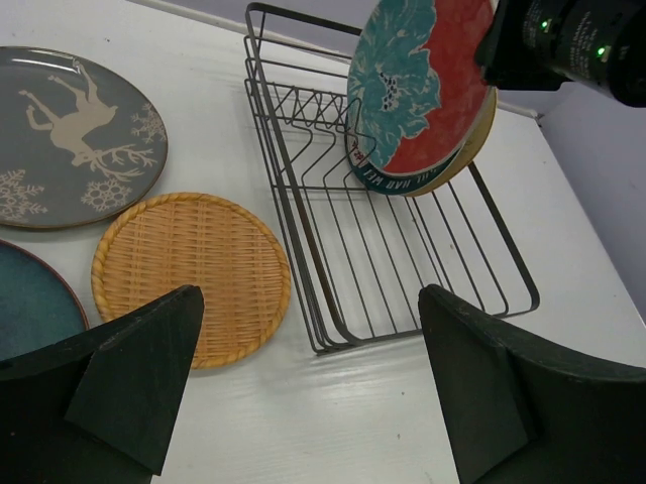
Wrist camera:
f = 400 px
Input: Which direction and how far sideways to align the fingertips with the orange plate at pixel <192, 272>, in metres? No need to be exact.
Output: About 0.12 metres left, I think.
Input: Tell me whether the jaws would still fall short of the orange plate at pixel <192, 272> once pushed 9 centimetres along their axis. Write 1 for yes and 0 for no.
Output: 1
